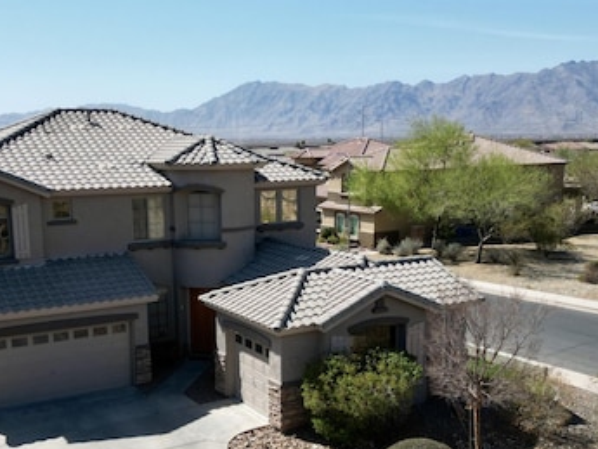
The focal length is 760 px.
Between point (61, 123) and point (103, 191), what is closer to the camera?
point (103, 191)

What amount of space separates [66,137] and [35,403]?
923cm

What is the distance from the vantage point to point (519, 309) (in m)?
18.9

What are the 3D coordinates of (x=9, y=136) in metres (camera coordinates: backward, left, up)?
(-23.65, 9.01, 2.75)

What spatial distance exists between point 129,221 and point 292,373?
7.84 meters

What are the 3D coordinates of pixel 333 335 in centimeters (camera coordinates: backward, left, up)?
(-1791, -81, -261)

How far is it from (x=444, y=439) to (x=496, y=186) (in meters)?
29.0

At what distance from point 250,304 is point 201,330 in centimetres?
523

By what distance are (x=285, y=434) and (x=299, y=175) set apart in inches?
415

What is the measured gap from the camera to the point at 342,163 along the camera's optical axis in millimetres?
63528

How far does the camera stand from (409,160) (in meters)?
48.1

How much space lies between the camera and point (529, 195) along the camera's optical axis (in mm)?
45538

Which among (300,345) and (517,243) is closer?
(300,345)

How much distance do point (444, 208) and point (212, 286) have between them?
24.9m

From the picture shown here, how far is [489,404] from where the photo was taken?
1963 centimetres

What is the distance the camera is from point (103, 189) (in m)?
21.7

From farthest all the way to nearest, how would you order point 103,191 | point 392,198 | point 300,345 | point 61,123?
point 392,198, point 61,123, point 103,191, point 300,345

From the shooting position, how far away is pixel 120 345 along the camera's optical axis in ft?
68.2

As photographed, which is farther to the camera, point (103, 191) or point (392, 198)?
point (392, 198)

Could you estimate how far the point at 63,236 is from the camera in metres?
21.5

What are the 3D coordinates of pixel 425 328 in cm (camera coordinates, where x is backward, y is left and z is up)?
(-1929, -318, -263)

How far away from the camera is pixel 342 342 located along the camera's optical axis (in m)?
18.0

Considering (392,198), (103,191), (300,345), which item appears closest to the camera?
(300,345)
